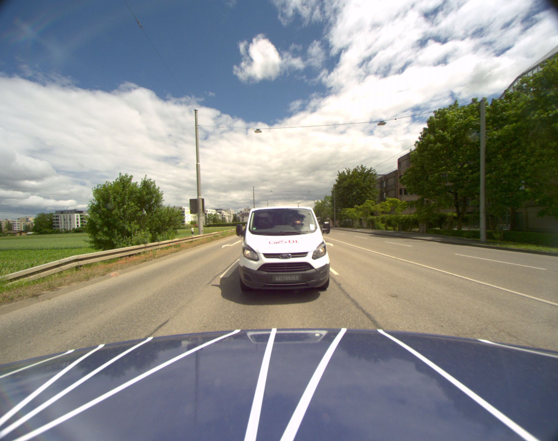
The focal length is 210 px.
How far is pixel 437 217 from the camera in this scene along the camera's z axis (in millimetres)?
24153

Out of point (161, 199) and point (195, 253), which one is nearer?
point (161, 199)

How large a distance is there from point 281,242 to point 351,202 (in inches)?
1831

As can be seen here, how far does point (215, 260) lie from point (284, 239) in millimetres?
6241

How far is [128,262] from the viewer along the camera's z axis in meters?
7.59

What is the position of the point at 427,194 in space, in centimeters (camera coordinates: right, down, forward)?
(1434, -249, 2039)

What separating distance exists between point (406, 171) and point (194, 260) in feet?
82.8

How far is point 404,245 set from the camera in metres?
13.8

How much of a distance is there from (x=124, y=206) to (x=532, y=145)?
856 inches

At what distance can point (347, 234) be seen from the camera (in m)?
24.9

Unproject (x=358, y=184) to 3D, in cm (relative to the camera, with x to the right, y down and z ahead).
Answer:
(1837, -826, 4839)

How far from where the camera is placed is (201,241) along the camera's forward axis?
15066 millimetres

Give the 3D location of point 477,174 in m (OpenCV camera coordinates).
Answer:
(15.77, -3.67, 16.88)

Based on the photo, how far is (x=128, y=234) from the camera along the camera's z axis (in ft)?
26.9

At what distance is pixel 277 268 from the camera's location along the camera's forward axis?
3.77m

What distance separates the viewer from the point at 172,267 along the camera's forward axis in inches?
313

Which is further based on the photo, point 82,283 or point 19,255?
point 19,255

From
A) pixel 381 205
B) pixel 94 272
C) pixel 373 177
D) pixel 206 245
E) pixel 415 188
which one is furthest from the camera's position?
pixel 373 177

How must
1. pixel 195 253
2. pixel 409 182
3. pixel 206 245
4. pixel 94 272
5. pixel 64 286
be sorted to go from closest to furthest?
pixel 64 286 < pixel 94 272 < pixel 195 253 < pixel 206 245 < pixel 409 182

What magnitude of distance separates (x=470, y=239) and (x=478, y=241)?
1.98 m

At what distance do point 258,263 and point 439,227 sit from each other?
93.0 ft

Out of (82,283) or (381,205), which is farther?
(381,205)

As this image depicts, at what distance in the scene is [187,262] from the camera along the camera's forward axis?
8.75m
